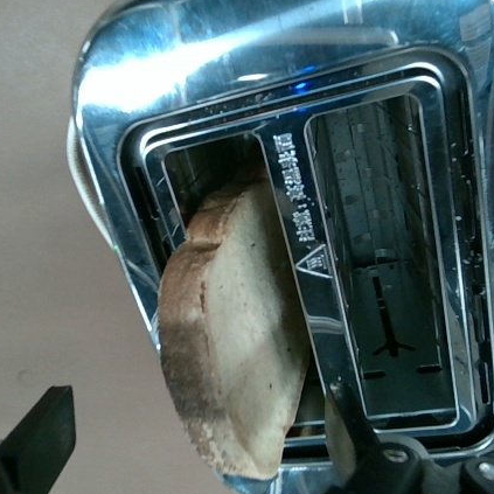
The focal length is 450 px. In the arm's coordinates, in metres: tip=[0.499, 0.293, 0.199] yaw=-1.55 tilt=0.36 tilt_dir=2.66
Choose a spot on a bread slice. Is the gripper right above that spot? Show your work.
Bread slice: pixel (232, 331)
Going straight down, the gripper lands at: (201, 396)
Gap right in the picture ≈ 0.012 m
Gap up in the picture ≈ 0.027 m
Picture right, in the arm's axes = (cos(yaw), sin(yaw)) = (cos(-1.55), sin(-1.55)) = (0.021, -1.000)
Picture up, in the arm's axes = (-sin(yaw), cos(yaw)) = (1.000, 0.021)
Move = gap right · picture right + gap up · picture up = 0.012 · (0.021, -1.000) + 0.027 · (1.000, 0.021) = (0.027, -0.011) m
Goal = tip + move = (0.499, 0.293) + (0.027, -0.011) = (0.526, 0.282) m
Distance to move = √(0.027² + (-0.011)²) = 0.029 m
Lined up (within 0.02 m)? 0.029 ≥ 0.02, so no
